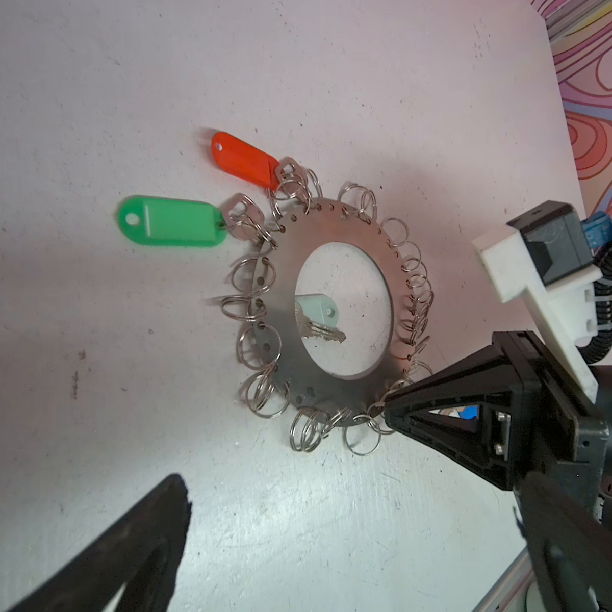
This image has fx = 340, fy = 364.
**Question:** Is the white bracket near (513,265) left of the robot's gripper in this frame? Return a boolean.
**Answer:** False

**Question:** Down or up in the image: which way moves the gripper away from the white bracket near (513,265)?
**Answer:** Down

